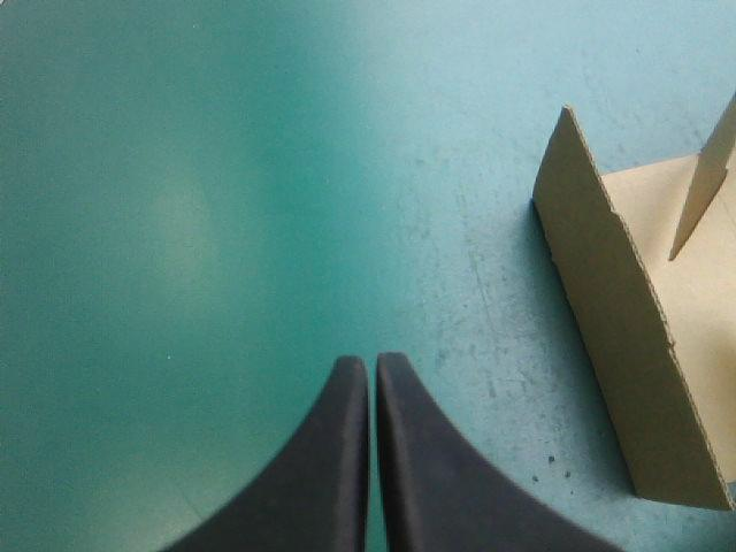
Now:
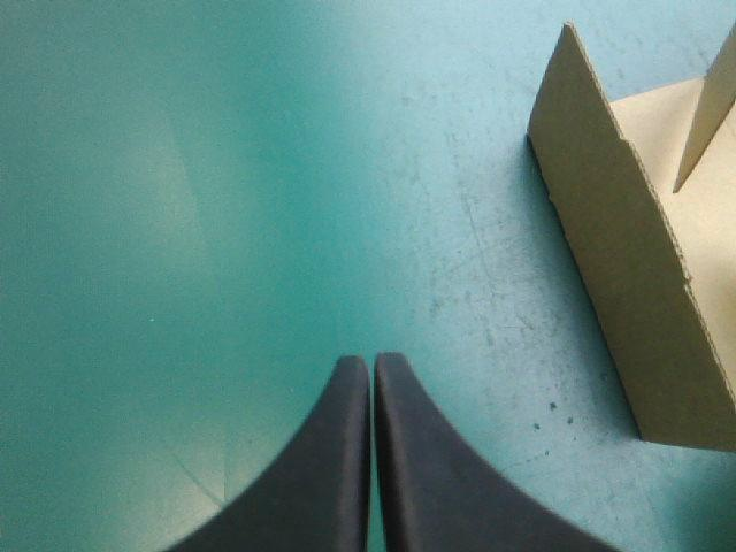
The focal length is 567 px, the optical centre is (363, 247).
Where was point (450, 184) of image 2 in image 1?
[458, 241]
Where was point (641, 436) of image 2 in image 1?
[635, 493]
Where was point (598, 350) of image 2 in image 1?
[596, 407]
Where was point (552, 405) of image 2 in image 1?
[551, 458]
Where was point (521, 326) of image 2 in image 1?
[522, 379]
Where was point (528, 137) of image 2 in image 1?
[533, 202]
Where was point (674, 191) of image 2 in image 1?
[670, 259]
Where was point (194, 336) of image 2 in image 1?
[209, 375]
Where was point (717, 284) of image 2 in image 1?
[709, 349]
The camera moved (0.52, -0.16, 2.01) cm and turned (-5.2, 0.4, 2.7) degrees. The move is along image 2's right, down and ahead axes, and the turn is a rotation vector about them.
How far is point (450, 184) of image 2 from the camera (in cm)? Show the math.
Same point in image 1: (458, 241)
Lens distortion: small
With the camera's turn undone = (458, 241) rotated by (5.2, -0.4, -2.7) degrees = (453, 185)
Disparity in x = 453 - 450 = 3 px, too small to triangulate
Depth by eye: about 33.9 cm
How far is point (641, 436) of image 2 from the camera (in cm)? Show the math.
Same point in image 1: (635, 493)
Lens distortion: small
With the camera's turn undone = (635, 493) rotated by (5.2, -0.4, -2.7) degrees = (631, 421)
Disparity in y = 421 - 436 = -15 px
Pixels from centre = 421 - 247 = 174 px
Depth = (focal length * move down - pixels from centre * move ahead) / disparity = (567 * (-0.16) - 174 * 2.01) / (-15) = (-90.72 - 349.74) / (-15) = -440.46 / (-15) = 29.4 cm
